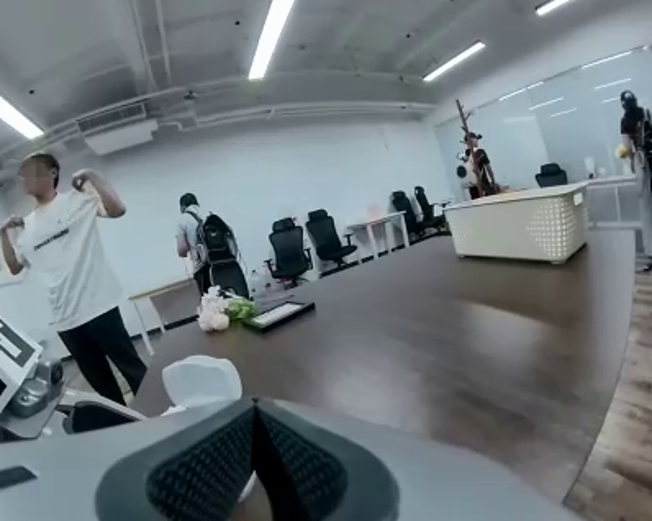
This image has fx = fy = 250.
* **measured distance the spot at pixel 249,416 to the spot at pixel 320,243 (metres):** 3.80
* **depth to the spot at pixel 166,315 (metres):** 3.06
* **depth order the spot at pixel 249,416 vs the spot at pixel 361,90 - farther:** spot at pixel 361,90
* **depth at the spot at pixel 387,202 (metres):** 4.67
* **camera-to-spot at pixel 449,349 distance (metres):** 0.30
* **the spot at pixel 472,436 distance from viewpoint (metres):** 0.17
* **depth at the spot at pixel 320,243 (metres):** 3.88
